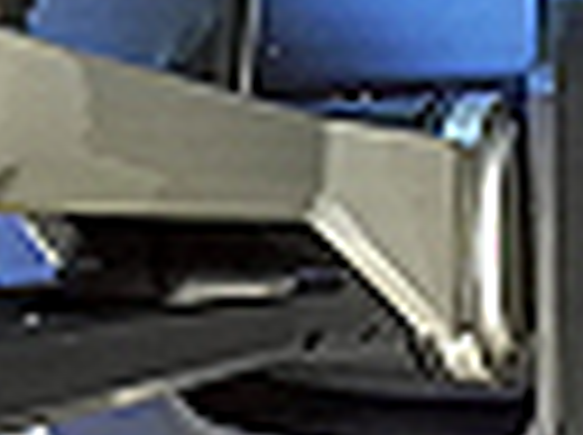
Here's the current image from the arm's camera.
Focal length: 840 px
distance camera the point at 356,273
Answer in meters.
0.280 meters
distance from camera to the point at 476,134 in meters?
0.326 meters
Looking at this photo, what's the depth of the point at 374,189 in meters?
0.272 meters
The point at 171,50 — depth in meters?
0.501 meters
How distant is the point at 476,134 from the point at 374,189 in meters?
0.075 meters
